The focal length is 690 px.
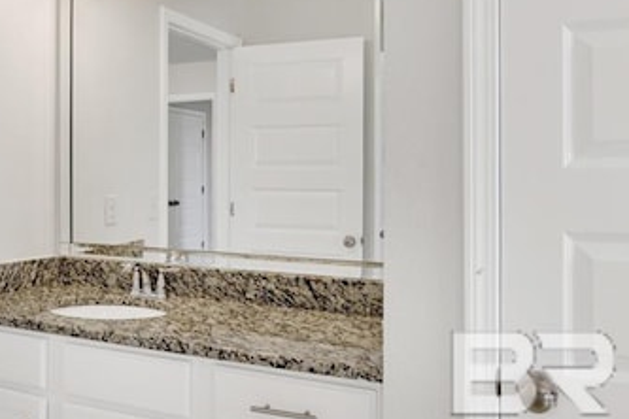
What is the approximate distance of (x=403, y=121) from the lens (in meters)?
1.38

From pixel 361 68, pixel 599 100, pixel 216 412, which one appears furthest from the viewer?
pixel 361 68

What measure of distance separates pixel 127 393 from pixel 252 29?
1.19 meters

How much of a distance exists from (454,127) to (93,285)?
5.28ft

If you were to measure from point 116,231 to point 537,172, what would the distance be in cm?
160

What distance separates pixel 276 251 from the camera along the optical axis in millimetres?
2222

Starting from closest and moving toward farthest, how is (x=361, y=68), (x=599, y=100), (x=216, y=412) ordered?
1. (x=599, y=100)
2. (x=216, y=412)
3. (x=361, y=68)

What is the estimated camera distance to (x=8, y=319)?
1907 millimetres

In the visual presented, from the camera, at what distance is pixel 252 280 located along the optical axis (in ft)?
7.31

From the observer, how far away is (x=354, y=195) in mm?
2110

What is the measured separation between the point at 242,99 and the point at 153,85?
1.21 ft

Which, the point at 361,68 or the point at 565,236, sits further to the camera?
the point at 361,68

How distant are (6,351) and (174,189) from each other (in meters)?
0.75

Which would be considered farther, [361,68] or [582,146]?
[361,68]

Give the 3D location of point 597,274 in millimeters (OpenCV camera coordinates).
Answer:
(485, 111, 1281)

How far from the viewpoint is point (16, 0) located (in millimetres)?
2295

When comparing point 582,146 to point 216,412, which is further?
point 216,412

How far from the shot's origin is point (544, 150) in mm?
1289

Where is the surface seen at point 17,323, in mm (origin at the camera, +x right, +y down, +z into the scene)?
(-848, 328, 1899)

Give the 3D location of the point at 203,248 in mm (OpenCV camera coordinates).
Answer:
(-379, 130, 2309)

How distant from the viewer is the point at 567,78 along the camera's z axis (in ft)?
4.20

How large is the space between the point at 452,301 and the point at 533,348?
16cm

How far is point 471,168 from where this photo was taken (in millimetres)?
1311
